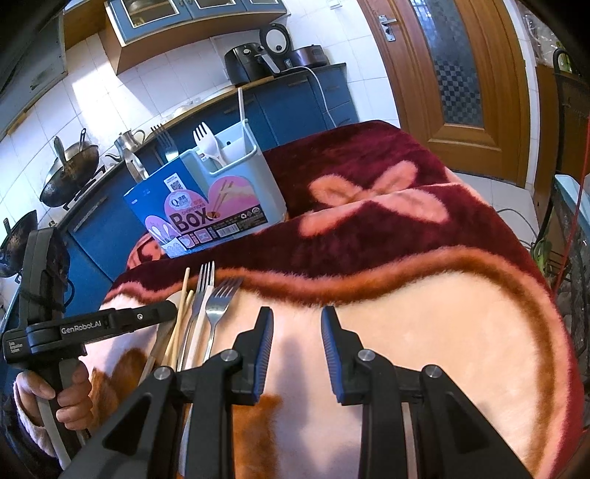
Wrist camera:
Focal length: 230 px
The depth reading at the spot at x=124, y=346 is 19.5 cm.
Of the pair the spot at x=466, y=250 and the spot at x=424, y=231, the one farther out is the spot at x=424, y=231.
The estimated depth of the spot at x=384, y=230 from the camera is 17.4 cm.
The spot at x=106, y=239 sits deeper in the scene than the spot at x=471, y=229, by 37.4 cm.
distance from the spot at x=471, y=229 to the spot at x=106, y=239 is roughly 81.0 cm
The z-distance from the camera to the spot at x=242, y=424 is 10.4 cm.
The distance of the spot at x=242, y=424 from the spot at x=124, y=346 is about 19.6 cm.
